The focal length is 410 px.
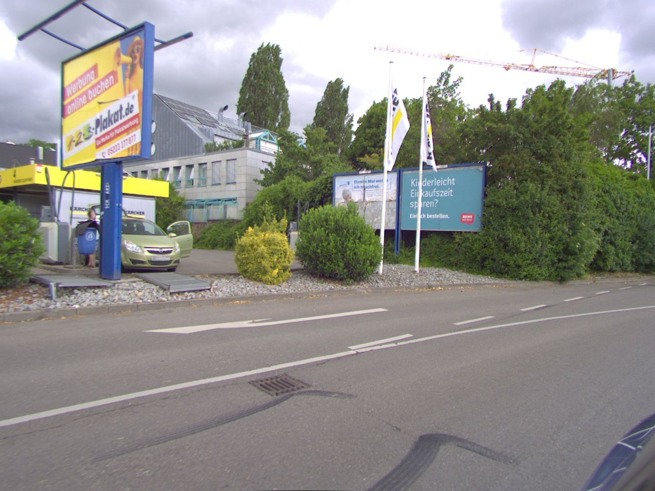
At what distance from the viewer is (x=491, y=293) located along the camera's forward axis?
12180mm

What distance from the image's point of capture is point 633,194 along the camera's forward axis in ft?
64.6

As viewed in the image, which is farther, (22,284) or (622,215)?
(622,215)

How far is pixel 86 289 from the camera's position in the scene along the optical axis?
7661mm

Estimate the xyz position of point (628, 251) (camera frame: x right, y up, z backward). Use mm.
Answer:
(14200, -285, -20121)

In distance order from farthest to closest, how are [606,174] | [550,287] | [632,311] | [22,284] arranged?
[606,174] → [550,287] → [632,311] → [22,284]

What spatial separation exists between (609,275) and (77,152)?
21.0 meters

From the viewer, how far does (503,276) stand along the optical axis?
52.9 ft

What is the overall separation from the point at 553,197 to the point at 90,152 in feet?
51.1

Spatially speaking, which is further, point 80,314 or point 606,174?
point 606,174

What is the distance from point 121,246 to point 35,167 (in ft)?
37.7

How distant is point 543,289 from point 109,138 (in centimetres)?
1335

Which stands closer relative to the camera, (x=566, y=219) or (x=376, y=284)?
(x=376, y=284)

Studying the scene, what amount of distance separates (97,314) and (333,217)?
6.89m

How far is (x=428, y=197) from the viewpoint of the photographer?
1858cm

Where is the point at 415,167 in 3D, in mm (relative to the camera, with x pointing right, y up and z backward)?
(4002, 3449, -18903)

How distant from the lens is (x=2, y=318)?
614 cm

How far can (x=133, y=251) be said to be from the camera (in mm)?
9927

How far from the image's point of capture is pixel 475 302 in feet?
34.5

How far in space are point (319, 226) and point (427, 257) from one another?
27.0ft

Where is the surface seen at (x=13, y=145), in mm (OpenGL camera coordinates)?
(-46421, 14157, -57370)

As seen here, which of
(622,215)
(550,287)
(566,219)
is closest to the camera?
(550,287)

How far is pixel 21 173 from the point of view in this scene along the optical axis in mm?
17443
